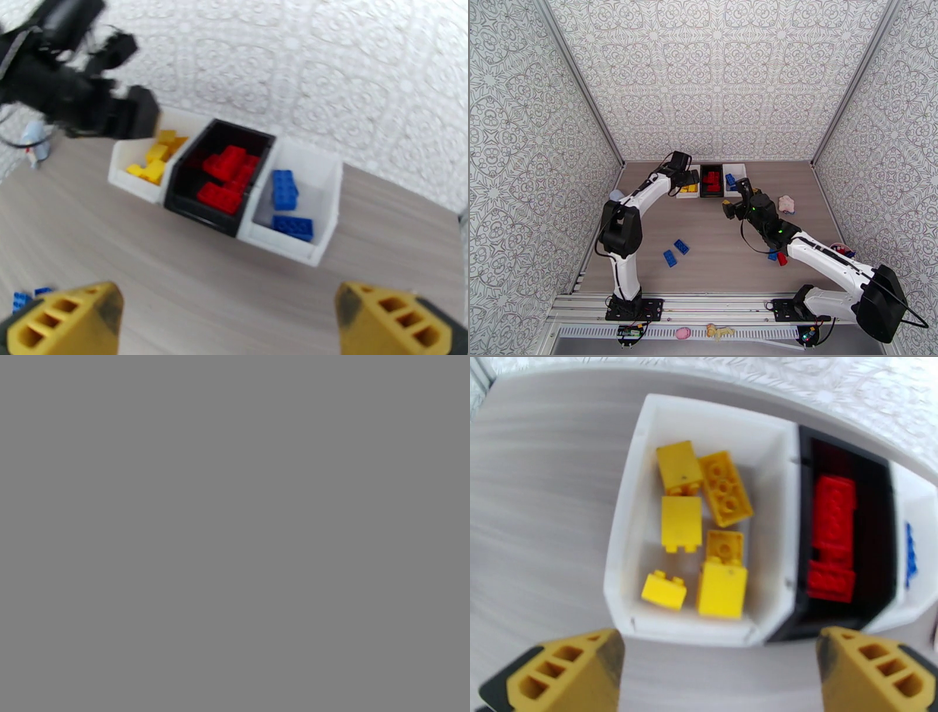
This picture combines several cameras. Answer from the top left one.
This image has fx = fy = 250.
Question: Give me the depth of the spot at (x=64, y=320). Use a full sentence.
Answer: From where the picture was taken, the spot at (x=64, y=320) is about 5.3 cm away.

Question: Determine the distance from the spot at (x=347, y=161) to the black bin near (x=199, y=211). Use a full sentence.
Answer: In the real scene, the spot at (x=347, y=161) and the black bin near (x=199, y=211) are separated by 37.3 cm, point to point.

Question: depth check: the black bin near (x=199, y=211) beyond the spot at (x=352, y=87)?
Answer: No.

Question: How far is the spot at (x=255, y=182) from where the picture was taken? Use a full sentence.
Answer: From the viewpoint of this photo, the spot at (x=255, y=182) is 33.6 cm away.

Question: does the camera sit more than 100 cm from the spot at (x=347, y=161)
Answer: No.

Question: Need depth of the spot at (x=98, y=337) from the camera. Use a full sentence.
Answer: The spot at (x=98, y=337) is at a depth of 6.4 cm.

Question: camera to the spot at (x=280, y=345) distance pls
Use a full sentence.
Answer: In this image, the depth of the spot at (x=280, y=345) is roughly 25.1 cm.

